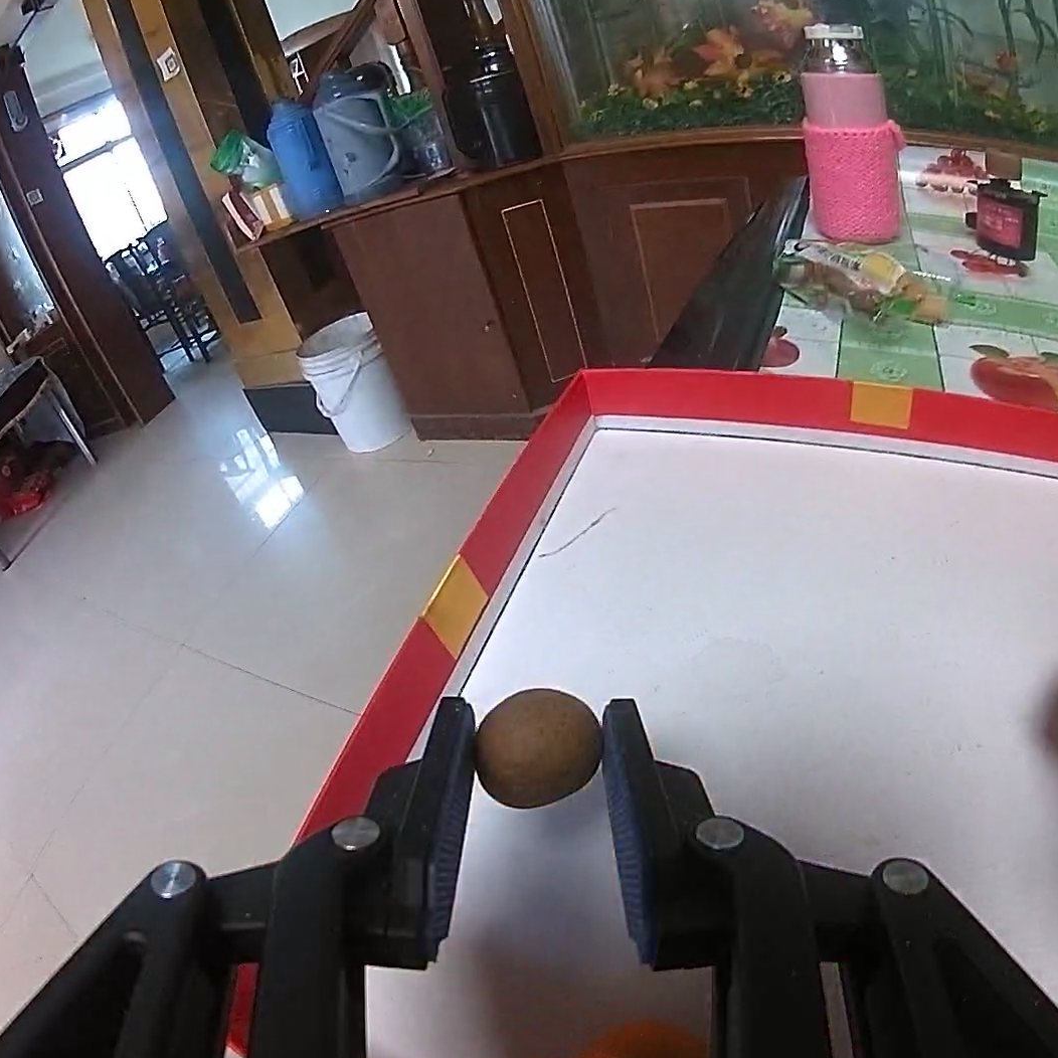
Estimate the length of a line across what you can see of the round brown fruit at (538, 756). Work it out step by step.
Real span ≈ 2.3 cm
Opposite edges: (538, 688), (538, 806)
Span in pixels = 806 − 688 = 118 px
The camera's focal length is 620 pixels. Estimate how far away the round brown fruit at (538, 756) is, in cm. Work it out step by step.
Depth = focal length × real span ÷ span in pixels = 620 × 2.3 ÷ 118 = 12.1 cm
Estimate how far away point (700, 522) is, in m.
0.210
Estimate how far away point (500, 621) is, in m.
0.198
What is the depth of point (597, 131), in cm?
116.7
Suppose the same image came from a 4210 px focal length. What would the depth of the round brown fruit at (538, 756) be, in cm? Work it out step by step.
Depth = focal length × real span ÷ span in pixels = 4210 × 2.3 ÷ 118 = 82.1 cm
